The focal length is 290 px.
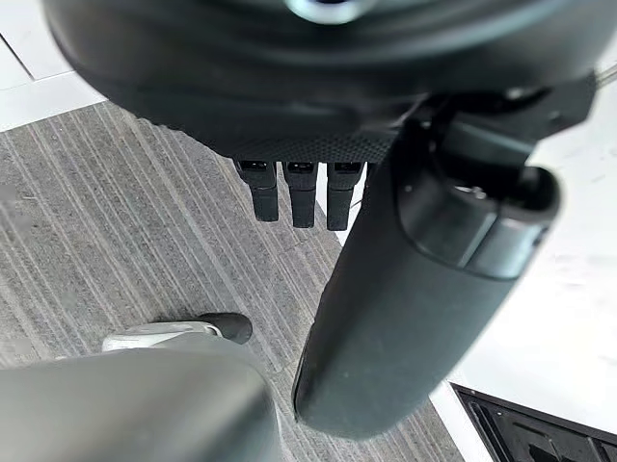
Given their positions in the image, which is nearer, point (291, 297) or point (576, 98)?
point (576, 98)

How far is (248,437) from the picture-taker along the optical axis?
0.072 m

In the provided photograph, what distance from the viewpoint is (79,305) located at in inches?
20.63

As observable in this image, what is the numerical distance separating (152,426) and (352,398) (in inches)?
1.74

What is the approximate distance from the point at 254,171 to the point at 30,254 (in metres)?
0.637

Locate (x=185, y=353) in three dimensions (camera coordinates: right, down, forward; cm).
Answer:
(-4.0, 3.2, 8.4)

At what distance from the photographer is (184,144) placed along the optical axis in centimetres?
62.6

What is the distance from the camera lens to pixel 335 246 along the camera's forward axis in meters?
0.715

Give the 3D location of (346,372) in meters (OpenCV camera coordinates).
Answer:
(0.005, 0.030, 0.067)

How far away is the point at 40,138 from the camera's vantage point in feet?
1.749

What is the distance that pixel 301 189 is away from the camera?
0.474 feet

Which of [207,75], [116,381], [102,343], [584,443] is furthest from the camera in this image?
[102,343]

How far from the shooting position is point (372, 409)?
71 mm

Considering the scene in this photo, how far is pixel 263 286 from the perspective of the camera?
63.8cm

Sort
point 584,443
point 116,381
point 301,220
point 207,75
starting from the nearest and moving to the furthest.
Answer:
1. point 207,75
2. point 116,381
3. point 301,220
4. point 584,443

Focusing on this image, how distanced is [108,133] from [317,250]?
49.6 cm

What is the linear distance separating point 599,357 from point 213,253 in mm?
630

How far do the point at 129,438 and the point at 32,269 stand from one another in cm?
66.0

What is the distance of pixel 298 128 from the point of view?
0.059m

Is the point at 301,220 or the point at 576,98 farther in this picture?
the point at 301,220

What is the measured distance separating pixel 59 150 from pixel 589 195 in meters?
0.807

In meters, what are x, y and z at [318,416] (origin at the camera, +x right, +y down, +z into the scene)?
(-0.001, 0.047, 0.079)

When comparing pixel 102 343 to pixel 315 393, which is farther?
pixel 102 343
